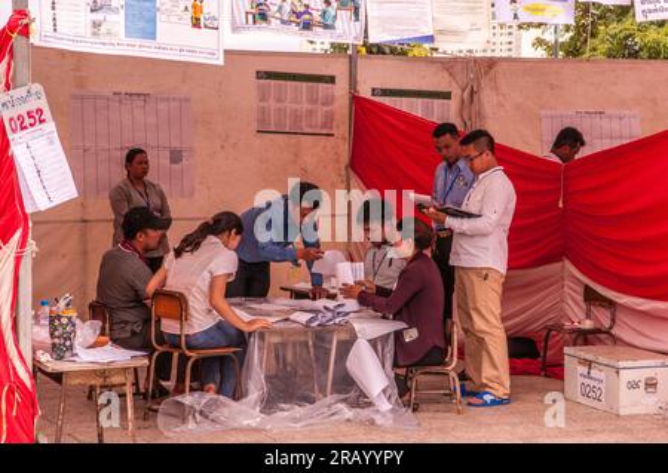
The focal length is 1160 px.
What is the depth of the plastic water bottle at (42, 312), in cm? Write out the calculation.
Endpoints: (43, 299), (40, 324)
True span ≈ 13.9 cm
Apparent span = √((43 - 40)² + (324 - 299)²) = 25 px
Depth = focal length · true span / apparent span = 1160 · 13.9 / 25 = 645.0 cm
